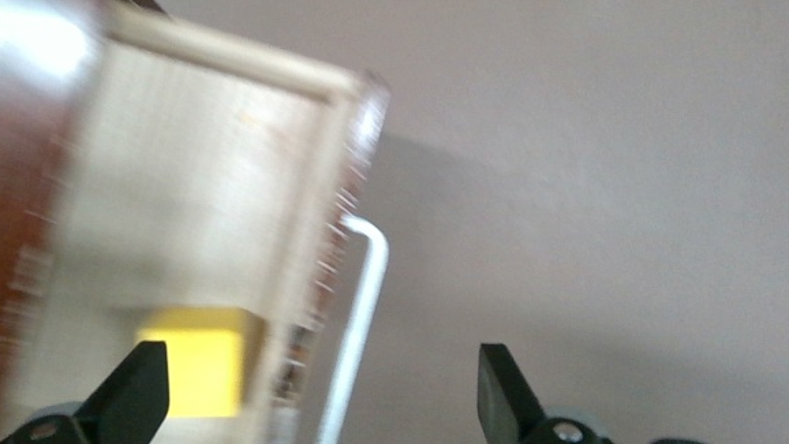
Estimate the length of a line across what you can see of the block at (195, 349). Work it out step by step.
True span ~ 5.9 cm
Endpoints: (195, 308), (195, 418)
Span in pixels = 418 - 308 = 110 px
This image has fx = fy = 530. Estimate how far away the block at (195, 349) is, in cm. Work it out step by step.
Distance from the camera = focal length * true span / span in pixels = 530 * 5.9 / 110 = 28.4 cm
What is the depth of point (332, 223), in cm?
27.8
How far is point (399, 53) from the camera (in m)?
0.473
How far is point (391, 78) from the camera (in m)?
0.472
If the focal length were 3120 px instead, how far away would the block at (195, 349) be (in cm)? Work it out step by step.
Distance from the camera = focal length * true span / span in pixels = 3120 * 5.9 / 110 = 167.3 cm
